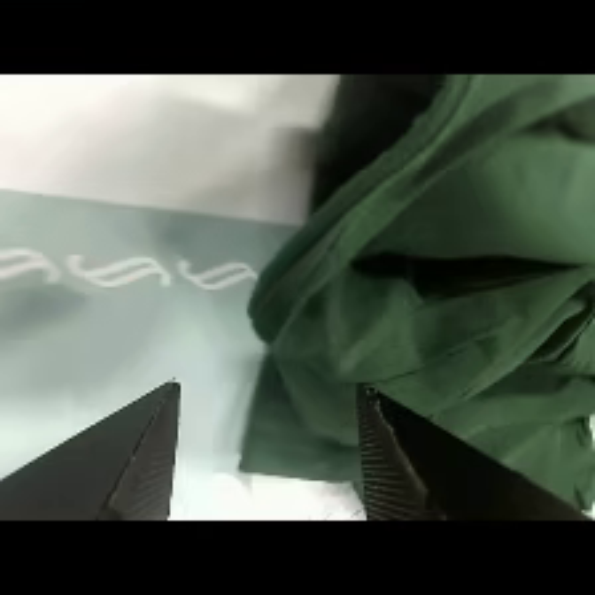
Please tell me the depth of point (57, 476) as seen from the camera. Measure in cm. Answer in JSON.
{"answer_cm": 8}
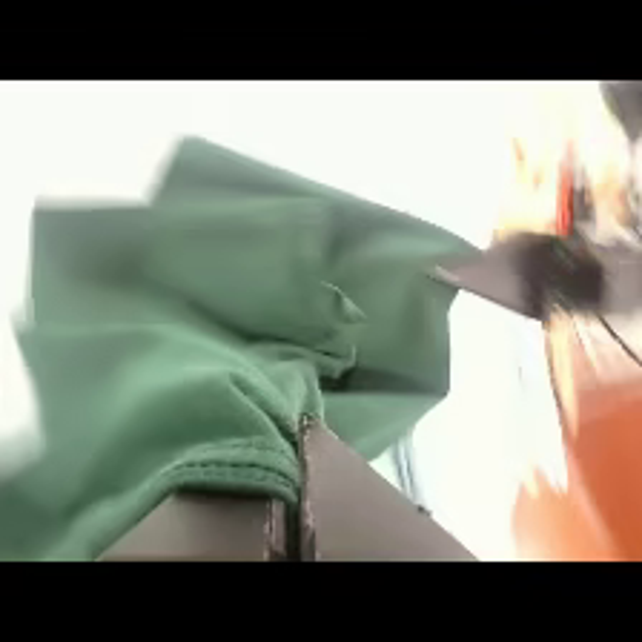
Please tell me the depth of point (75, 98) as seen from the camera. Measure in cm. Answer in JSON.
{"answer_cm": 46}
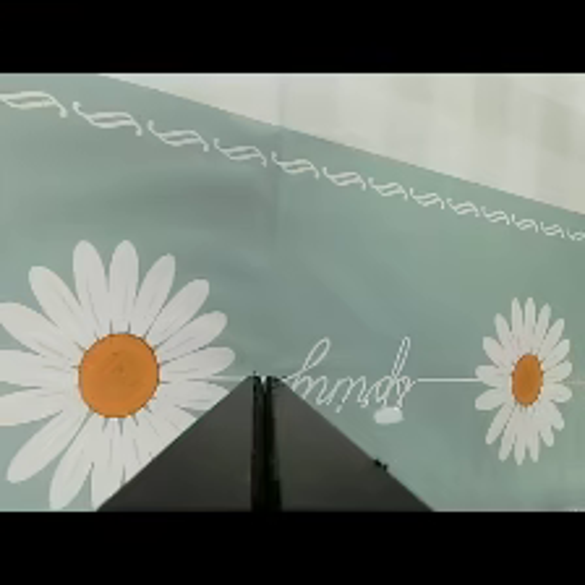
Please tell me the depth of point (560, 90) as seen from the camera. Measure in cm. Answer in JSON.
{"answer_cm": 48}
